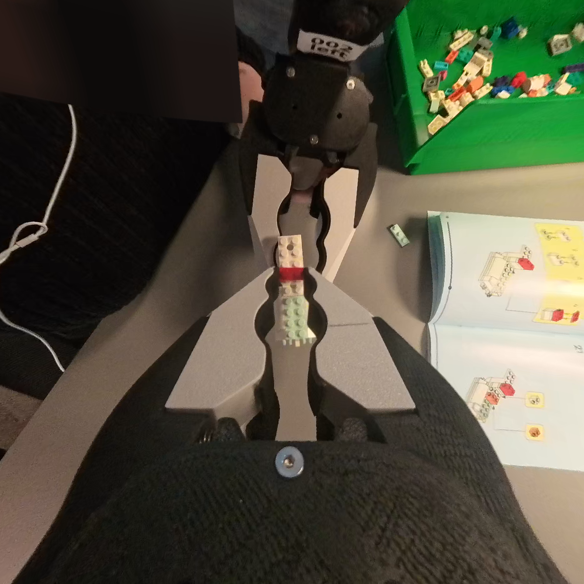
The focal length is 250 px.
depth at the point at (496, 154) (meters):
0.244
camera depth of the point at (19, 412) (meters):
1.008
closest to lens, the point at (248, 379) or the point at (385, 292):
point at (248, 379)
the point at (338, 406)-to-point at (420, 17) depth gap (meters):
0.217
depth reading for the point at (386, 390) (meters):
0.068
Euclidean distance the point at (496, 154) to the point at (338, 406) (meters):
0.309
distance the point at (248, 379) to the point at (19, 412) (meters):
1.526
